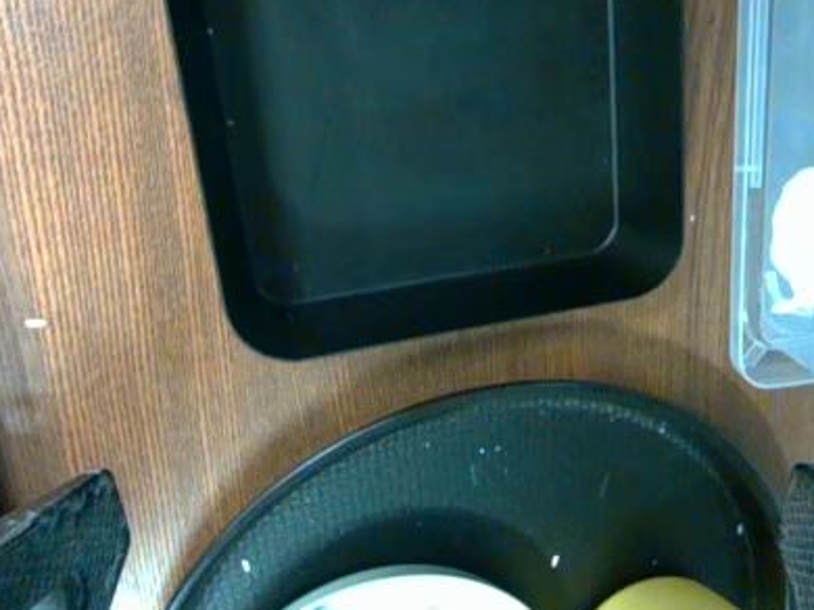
With respect to the fingers, the small black tray seen at <426, 30> is located on the left.
Along the tool axis, the small black tray seen at <426, 30> sits beyond the tool tip by 223 mm.
The TCP, moving up or down in the tool frame to center on the small black tray seen at <426, 30>, needs to go 36 mm up.
